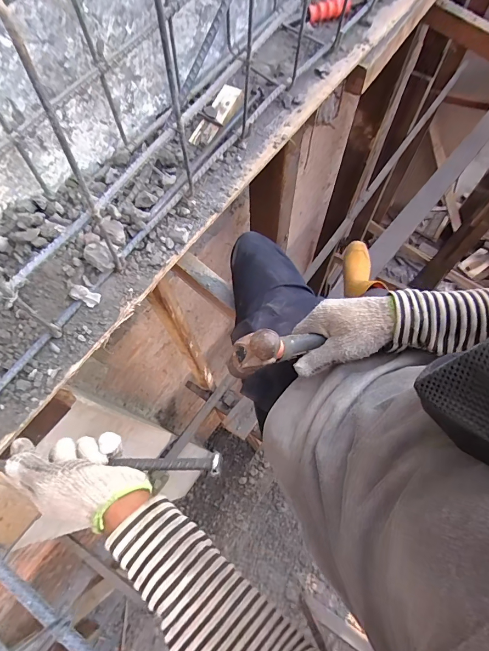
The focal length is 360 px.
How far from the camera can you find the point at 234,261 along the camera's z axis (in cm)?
68.9

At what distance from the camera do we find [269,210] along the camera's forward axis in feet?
3.38

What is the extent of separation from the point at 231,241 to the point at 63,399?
0.77 meters

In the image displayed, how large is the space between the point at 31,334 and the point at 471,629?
20.62 inches

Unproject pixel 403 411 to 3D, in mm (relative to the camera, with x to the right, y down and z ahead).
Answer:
(155, 85, 346)

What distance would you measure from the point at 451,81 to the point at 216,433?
2.74 m

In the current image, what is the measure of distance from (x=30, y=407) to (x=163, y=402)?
3.693 ft

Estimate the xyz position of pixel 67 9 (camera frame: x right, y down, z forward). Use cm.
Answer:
(-20.7, -37.0, 43.8)

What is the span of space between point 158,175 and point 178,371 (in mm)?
1013

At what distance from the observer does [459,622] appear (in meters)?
0.16

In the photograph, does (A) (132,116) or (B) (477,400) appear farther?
(A) (132,116)

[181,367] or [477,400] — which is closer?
[477,400]

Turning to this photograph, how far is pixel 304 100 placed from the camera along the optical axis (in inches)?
26.80

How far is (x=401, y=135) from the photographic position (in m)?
2.23

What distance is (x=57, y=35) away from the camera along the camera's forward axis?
1.468 feet

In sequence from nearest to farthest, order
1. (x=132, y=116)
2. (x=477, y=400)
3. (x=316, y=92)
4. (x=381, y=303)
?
(x=477, y=400), (x=381, y=303), (x=132, y=116), (x=316, y=92)

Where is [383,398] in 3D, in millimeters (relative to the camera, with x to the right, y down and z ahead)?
(153, 81, 388)

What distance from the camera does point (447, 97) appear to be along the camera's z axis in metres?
2.26

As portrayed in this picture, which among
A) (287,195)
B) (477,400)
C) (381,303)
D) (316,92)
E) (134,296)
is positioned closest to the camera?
(477,400)

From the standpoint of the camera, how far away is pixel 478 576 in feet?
0.56

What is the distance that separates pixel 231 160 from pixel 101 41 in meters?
0.24

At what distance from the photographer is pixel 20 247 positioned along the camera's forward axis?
484 millimetres

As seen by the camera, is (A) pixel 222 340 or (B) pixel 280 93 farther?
(A) pixel 222 340
